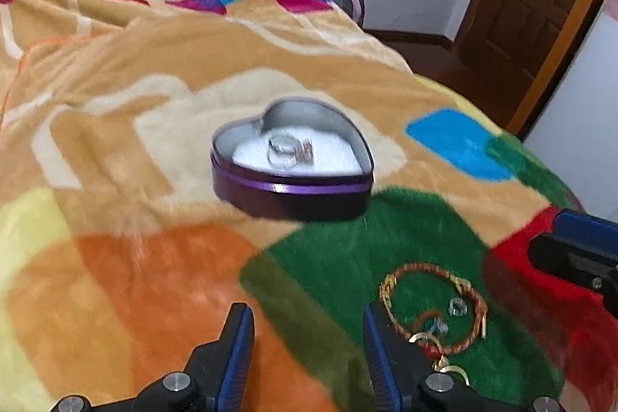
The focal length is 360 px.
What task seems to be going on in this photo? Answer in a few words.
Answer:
Putting jewellery in a box
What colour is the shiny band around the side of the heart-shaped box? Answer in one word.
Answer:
Purple
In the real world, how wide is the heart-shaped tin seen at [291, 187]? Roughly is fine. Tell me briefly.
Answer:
Probably around 97 millimetres.
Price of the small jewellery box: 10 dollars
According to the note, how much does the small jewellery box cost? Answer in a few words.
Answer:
10 dollars
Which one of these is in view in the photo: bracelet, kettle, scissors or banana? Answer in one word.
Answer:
Bracelet
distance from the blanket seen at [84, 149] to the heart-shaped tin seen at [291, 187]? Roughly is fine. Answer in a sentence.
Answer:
My estimate is 154 millimetres.
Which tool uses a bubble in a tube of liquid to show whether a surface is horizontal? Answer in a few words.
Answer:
A spirit level
